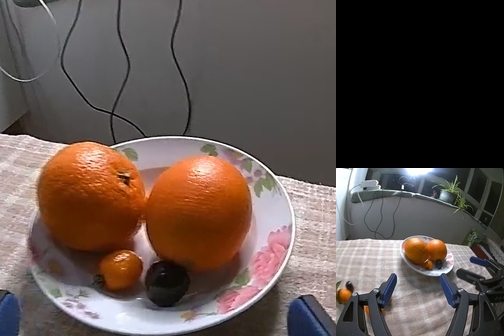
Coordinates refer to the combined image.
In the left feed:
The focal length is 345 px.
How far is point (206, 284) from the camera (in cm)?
20.2
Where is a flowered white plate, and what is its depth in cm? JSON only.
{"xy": [277, 272], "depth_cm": 17.8}
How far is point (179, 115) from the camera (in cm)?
61.0
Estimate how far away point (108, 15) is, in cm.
51.0
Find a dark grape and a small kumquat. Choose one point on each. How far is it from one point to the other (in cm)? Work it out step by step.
Dark grape: at (167, 283), depth ≈ 18.8 cm
Small kumquat: at (119, 269), depth ≈ 20.4 cm
Difference across the image ≈ 2.8 cm
Depth difference = 20.4 - 18.8 = 1.6 cm
Distance = sqrt(difference across the image^2 + depth difference^2) = sqrt(2.8^2 + 1.6^2) = 3.2 cm
